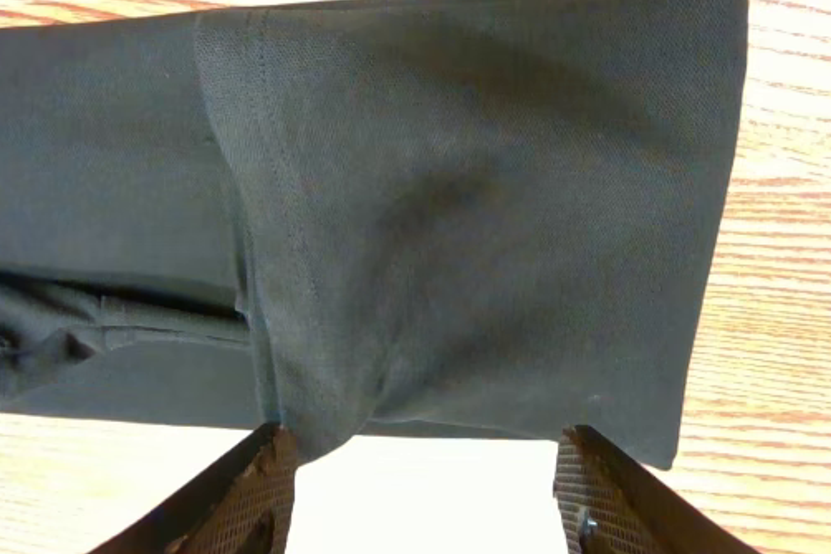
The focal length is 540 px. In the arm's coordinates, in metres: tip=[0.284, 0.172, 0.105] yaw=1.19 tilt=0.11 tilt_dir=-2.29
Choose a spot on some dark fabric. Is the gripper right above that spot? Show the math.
Dark fabric: pixel (404, 177)
Going straight down, the gripper lands at: (456, 234)
Error right in the picture ≈ -0.018 m
Error up in the picture ≈ 0.022 m
Picture right, in the arm's axes = (cos(yaw), sin(yaw)) = (cos(1.19), sin(1.19)) = (0.372, 0.928)
Picture up, in the arm's axes = (-sin(yaw), cos(yaw)) = (-0.928, 0.372)
Move = error right × picture right + error up × picture up = -0.018 × (0.372, 0.928) + 0.022 × (-0.928, 0.372) = (-0.027, -0.009) m
New position = tip + move = (0.284, 0.172) + (-0.027, -0.009) = (0.257, 0.163) m
Length of the move = √((-0.027)² + (-0.009)²) = 0.028 m
Lined up (within 0.02 m)? 0.028 ≥ 0.02, so no
